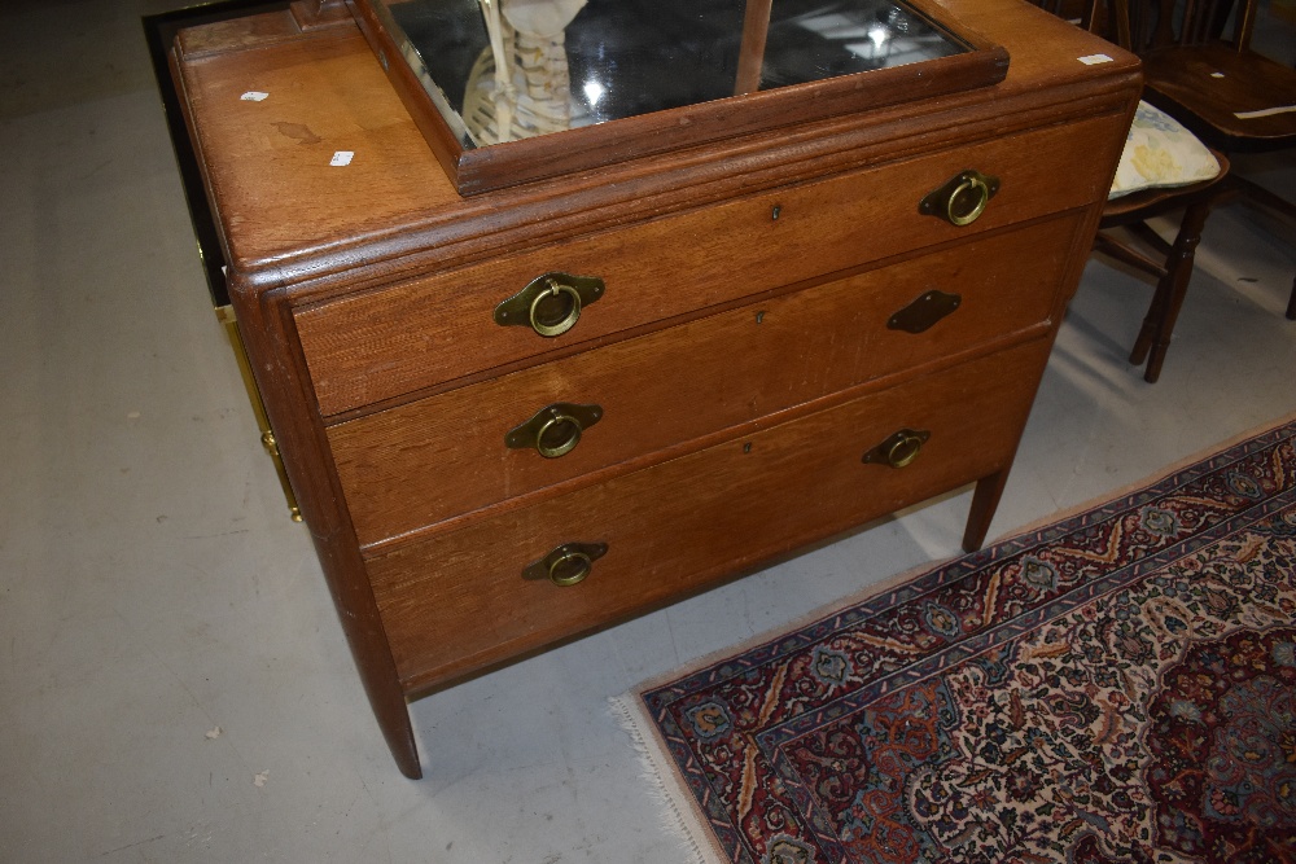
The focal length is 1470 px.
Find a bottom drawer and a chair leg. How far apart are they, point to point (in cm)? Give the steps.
Bottom drawer: at (695, 516), depth ≈ 204.4 cm
Chair leg: at (1172, 290), depth ≈ 268.2 cm
Offset across the image ≈ 96.7 cm
Depth offset = 268.2 - 204.4 = 63.8 cm
Straight-line distance = sqrt(offset across the image^2 + depth offset^2) = sqrt(96.7^2 + 63.8^2) = 115.9 cm
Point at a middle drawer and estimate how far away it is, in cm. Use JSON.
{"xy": [691, 382], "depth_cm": 187.6}
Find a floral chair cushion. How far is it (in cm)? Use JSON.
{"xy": [1160, 154], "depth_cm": 249.1}
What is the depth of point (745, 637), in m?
2.331
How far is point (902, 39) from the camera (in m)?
1.845
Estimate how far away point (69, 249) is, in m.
3.083
